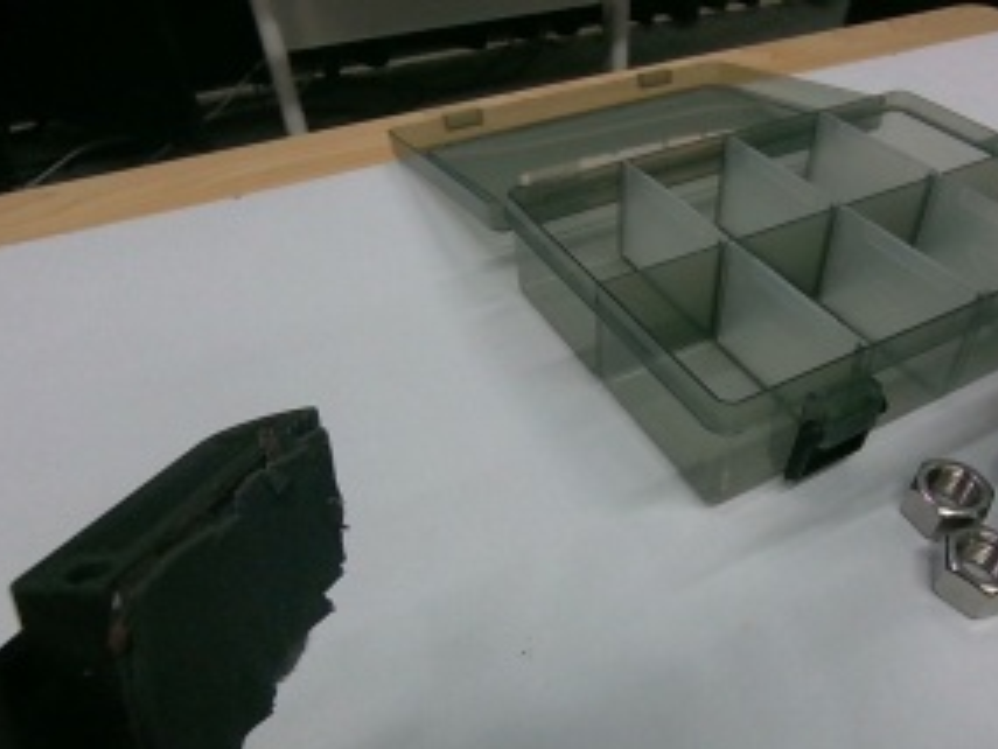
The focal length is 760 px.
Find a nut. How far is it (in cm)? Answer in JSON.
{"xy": [950, 495], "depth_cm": 20.9}
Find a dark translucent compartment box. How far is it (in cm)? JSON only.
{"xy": [733, 257], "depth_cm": 24.3}
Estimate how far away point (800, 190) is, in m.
0.278
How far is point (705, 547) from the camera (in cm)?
21.0
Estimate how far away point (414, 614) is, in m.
0.195
